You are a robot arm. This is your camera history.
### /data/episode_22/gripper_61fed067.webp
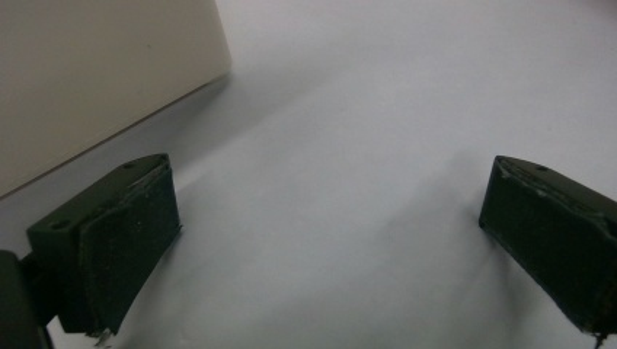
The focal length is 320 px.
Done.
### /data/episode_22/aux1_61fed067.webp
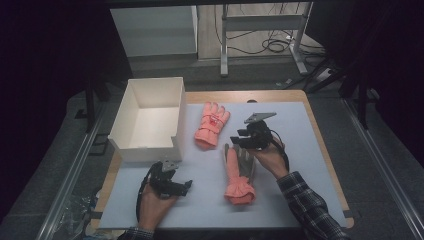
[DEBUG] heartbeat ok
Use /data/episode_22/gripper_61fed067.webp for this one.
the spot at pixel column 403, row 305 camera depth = 8.5 cm
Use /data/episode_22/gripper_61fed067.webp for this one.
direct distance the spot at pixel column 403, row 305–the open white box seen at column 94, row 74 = 10.5 cm
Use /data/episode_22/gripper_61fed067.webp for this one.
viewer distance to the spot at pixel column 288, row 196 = 9.7 cm
